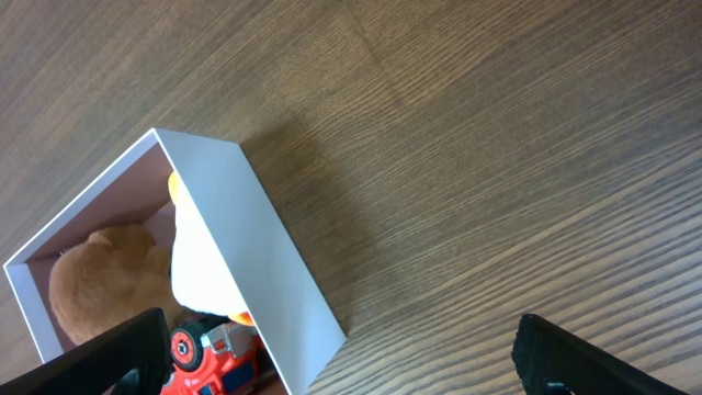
- Less than 10 cm between the lens and the spot at (239, 309)?
- No
- How far off is the spot at (305, 90) from whoever took this picture?
- Around 29.3 cm
- I need to know which of the spot at (140, 358) and the spot at (171, 345) is farther from the camera.
- The spot at (171, 345)
- Does the spot at (109, 233) or the spot at (585, 173) sit farther from the camera?
- The spot at (109, 233)
- Where along the depth axis is the spot at (375, 91), counting from the camera?
- Around 27.4 cm
- Roughly how far is the spot at (239, 309) from the spot at (585, 173) in the actual scene?
- Around 25.1 cm
